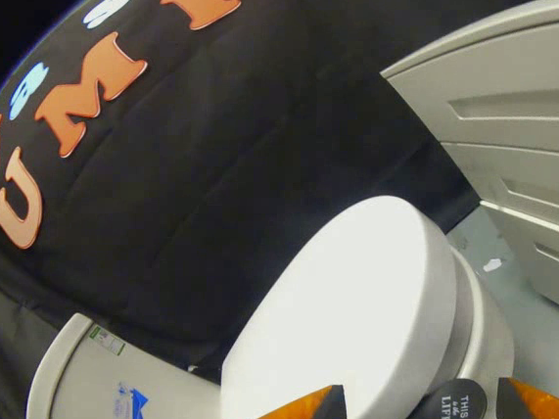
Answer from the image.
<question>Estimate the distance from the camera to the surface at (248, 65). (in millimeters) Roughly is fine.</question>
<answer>approximately 616 millimeters</answer>
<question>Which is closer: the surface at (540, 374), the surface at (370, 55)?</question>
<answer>the surface at (540, 374)</answer>
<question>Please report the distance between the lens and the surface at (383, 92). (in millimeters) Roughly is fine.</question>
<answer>approximately 648 millimeters</answer>
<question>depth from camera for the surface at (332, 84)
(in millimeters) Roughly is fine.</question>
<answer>approximately 639 millimeters</answer>
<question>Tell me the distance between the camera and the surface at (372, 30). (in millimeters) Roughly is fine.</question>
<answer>approximately 597 millimeters</answer>
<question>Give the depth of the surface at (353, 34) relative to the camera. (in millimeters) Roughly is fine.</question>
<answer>approximately 601 millimeters</answer>
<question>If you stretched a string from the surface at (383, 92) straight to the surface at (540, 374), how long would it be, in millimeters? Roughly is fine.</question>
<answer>approximately 676 millimeters</answer>
